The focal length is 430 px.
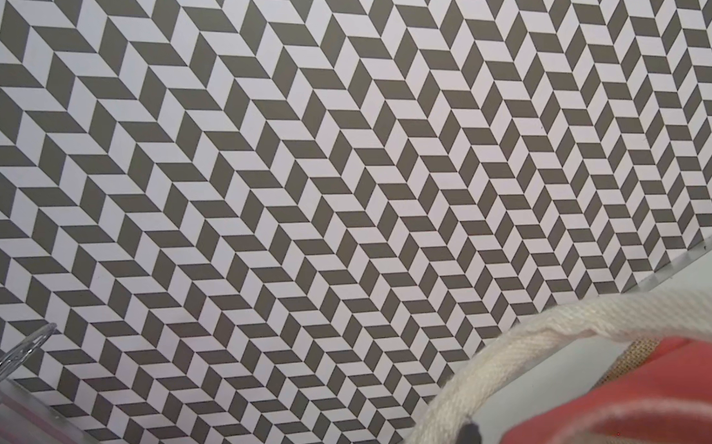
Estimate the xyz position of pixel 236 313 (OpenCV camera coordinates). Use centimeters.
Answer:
(-10.9, 8.3, 47.1)

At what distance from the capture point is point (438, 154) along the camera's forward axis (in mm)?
410

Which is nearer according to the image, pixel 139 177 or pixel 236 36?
pixel 236 36

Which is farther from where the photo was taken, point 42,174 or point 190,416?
point 190,416

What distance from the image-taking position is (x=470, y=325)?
1.586ft

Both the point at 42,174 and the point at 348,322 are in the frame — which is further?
the point at 348,322

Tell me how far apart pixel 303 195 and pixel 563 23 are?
0.944 ft

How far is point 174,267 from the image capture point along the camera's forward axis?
1.480 ft

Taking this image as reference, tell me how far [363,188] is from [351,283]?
0.098 m

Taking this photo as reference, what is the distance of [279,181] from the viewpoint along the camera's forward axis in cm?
42.0

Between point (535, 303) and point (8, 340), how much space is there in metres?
0.507

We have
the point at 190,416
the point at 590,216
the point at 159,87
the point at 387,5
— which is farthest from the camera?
the point at 190,416

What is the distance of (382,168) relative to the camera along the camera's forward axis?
0.416m

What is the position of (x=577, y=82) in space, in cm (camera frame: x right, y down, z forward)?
(21.8, -12.9, 38.2)

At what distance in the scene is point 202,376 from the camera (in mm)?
497

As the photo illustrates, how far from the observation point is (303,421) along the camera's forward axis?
52.4 centimetres

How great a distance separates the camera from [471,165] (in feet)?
1.358

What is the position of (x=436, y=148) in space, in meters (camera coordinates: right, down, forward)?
(0.081, -0.066, 0.408)

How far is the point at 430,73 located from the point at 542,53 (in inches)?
4.34

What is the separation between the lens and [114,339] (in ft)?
1.572

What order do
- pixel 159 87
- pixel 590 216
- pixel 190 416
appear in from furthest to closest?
pixel 190 416
pixel 590 216
pixel 159 87

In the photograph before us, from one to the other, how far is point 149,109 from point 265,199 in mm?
112

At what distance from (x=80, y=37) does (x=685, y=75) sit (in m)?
0.540
